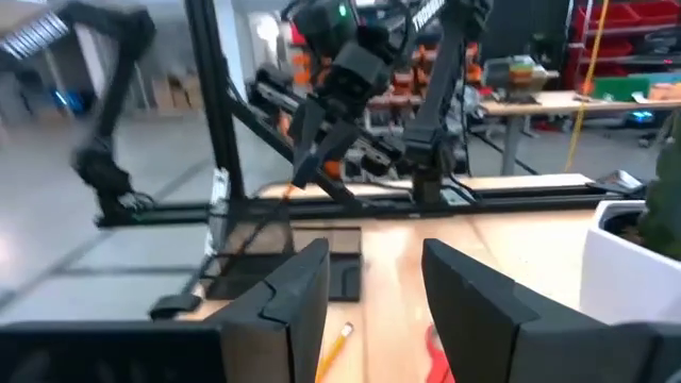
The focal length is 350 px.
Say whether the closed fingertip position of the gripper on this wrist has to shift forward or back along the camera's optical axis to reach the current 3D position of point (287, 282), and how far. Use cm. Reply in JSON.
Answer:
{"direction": "back", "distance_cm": 3.5}

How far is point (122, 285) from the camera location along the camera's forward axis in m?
1.918

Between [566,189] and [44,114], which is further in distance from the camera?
[44,114]

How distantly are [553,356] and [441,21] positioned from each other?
0.664 metres

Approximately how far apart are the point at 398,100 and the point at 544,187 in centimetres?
156.5

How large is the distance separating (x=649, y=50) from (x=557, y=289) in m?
4.539

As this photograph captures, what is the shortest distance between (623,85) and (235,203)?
2.491m

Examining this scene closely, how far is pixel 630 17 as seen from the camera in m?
3.625

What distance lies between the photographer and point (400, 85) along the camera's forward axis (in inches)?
85.03

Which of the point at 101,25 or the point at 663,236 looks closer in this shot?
the point at 663,236

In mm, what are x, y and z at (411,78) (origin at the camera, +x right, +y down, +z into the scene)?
(429, -709, 2132)

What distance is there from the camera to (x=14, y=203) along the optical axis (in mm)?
3176

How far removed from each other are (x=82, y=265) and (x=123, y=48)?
210.7cm

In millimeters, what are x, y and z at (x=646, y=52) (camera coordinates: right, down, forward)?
(3171, -1456, 3555)

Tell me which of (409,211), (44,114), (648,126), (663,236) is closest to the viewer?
(663,236)

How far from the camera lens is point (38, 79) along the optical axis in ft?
16.668

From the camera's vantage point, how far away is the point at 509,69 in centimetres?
250.3

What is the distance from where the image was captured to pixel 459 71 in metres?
0.616

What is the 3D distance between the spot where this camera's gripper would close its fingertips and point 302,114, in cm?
27.9

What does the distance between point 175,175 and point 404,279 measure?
11.336 ft

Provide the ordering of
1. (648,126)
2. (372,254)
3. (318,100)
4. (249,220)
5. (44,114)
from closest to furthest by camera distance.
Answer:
(318,100)
(249,220)
(372,254)
(648,126)
(44,114)

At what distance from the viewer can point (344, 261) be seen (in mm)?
505

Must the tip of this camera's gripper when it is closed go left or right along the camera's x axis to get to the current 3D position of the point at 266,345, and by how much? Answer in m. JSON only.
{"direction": "left", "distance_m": 0.022}

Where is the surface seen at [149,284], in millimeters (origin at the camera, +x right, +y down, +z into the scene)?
(-1081, 518, 1915)

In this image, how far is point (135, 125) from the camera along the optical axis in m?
5.296

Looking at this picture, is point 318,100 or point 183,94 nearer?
point 318,100

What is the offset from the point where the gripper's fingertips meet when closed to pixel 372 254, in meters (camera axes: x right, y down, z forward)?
(0.037, 0.078, 0.420)
